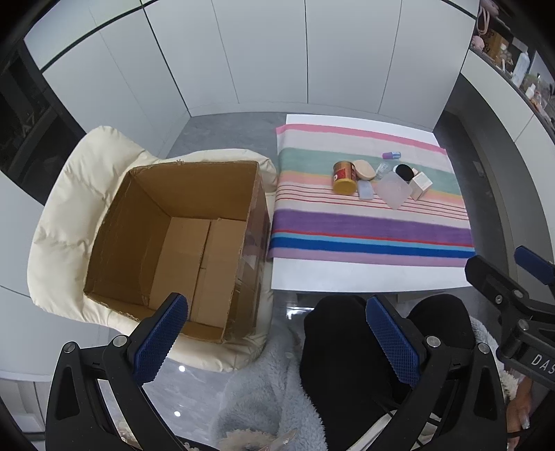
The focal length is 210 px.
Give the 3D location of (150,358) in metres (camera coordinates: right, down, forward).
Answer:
(-0.051, 0.050, 0.065)

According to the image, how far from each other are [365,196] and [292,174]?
0.608ft

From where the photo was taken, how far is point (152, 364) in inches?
2.55

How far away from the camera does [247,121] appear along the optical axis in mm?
1276

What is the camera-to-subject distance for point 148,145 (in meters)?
1.052

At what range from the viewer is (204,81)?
1.083 meters

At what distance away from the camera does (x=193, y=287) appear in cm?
46.8

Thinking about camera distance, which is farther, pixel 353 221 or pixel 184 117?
pixel 184 117

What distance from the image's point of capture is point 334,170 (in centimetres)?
47.1

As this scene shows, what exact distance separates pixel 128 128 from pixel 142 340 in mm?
1252

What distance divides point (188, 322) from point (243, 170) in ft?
1.107

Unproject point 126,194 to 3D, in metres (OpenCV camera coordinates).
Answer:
(-0.320, -0.086, 0.371)

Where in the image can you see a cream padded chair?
(69,207)

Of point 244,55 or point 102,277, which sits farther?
point 244,55

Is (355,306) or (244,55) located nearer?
(355,306)

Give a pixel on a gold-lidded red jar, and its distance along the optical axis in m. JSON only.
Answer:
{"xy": [344, 176], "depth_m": 0.444}

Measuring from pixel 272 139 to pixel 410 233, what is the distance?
1.000 meters

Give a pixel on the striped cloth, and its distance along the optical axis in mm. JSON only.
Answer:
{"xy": [367, 229], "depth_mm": 451}

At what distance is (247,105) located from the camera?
126.6cm

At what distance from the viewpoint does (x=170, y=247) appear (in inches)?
20.33
